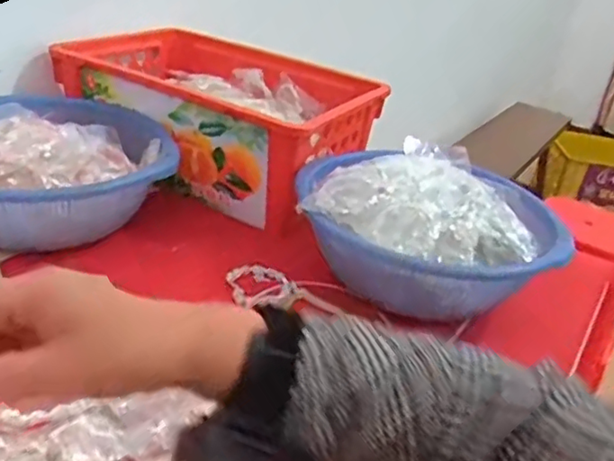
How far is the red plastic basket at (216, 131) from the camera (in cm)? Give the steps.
Endpoints: (49, 55), (368, 143)
Real span ≈ 43.4 cm
Span in the image = √((368 - 49)² + (143 - 55)²) = 331 px
Focal length ≈ 620 px
Depth = focal length × real span / span in the image = 620 × 43.4 / 331 = 81.3 cm
